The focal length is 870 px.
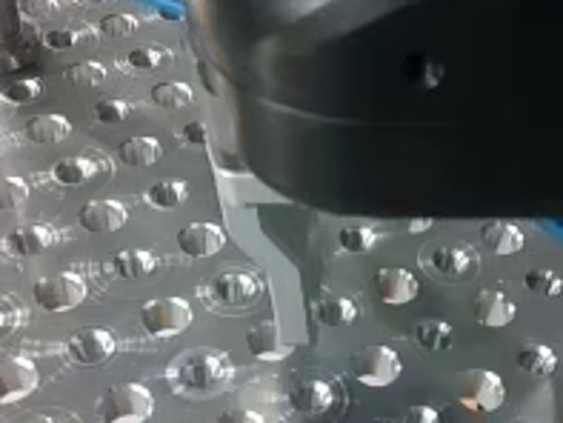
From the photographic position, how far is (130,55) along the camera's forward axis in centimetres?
21.9

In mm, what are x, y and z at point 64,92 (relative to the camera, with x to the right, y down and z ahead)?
(-48, -26, 208)

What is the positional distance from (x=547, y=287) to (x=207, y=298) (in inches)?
2.74

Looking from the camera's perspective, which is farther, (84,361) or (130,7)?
(130,7)

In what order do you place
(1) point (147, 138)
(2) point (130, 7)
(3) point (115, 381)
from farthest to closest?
1. (2) point (130, 7)
2. (1) point (147, 138)
3. (3) point (115, 381)

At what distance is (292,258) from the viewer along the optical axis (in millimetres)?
143

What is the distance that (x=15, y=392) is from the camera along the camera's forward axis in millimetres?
154

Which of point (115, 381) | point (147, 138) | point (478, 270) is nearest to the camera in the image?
point (115, 381)

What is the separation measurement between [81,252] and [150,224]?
0.57 inches

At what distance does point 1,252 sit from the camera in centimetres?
17.5

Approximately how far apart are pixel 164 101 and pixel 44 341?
70 mm

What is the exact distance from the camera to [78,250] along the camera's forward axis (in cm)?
17.6

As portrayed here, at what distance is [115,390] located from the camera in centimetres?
15.5

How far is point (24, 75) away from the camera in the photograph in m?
0.211

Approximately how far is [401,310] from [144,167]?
6.4 centimetres

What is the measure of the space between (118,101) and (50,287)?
5.4 centimetres

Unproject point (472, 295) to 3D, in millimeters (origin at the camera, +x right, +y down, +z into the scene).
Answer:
(39, 17, 172)

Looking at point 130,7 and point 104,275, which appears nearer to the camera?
point 104,275

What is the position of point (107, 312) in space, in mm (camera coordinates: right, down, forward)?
(-32, 19, 166)

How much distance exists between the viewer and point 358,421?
152 millimetres

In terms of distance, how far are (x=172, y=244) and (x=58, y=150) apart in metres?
0.036

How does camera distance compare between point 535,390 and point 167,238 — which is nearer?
point 535,390

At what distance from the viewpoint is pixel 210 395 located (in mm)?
155
